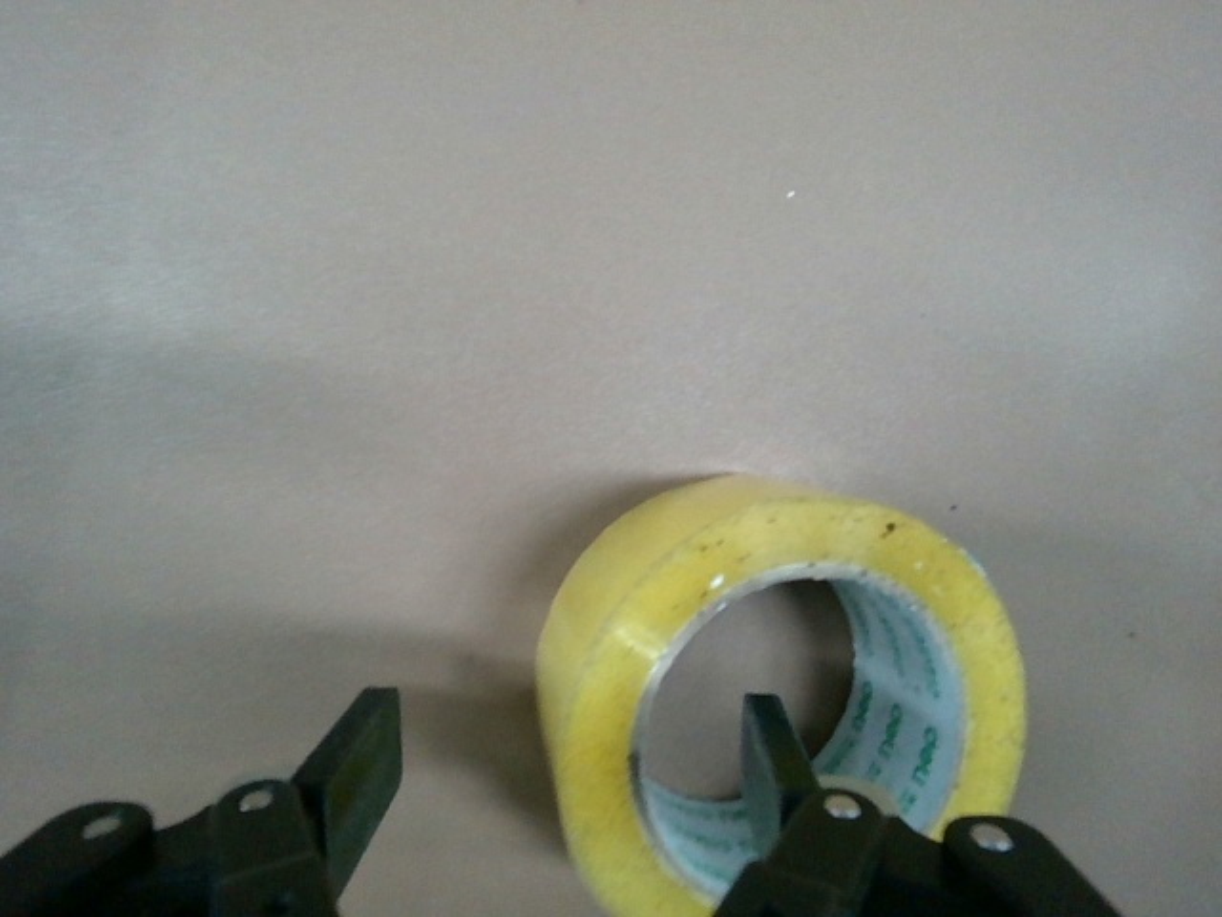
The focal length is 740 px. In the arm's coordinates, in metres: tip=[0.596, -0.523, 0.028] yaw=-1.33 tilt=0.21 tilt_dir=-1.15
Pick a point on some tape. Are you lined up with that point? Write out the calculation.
Tape: pixel (930, 726)
Spot straight below the gripper: (570, 746)
Gap right in the image: about 0.087 m
Gap up in the image: about -0.004 m
Image right, in the arm's axes = (cos(yaw), sin(yaw)) = (cos(-1.33), sin(-1.33)) = (0.238, -0.971)
Image up, in the arm's axes = (-sin(yaw), cos(yaw)) = (0.971, 0.238)
Move = gap right * image right + gap up * image up = 0.087 * (0.238, -0.971) + (-0.004) * (0.971, 0.238) = (0.017, -0.085) m
Goal = tip + move = (0.596, -0.523) + (0.017, -0.085) = (0.613, -0.608) m
Length of the move = sqrt(0.017^2 + (-0.085)^2) = 0.087 m
Lined up (within 0.02 m)? 0.087 >= 0.02, so no
